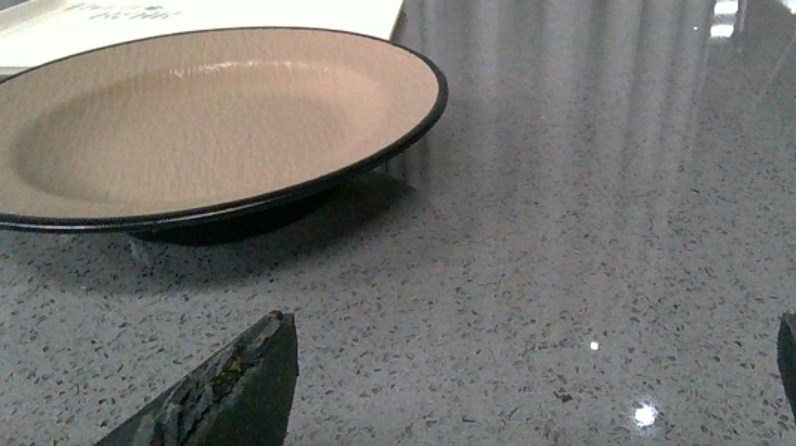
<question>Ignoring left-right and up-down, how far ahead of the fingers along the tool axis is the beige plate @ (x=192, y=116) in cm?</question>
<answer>23.1 cm.</answer>
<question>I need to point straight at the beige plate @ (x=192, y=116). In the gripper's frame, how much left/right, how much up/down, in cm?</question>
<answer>Move the gripper 16.7 cm left and 5.6 cm down.</answer>
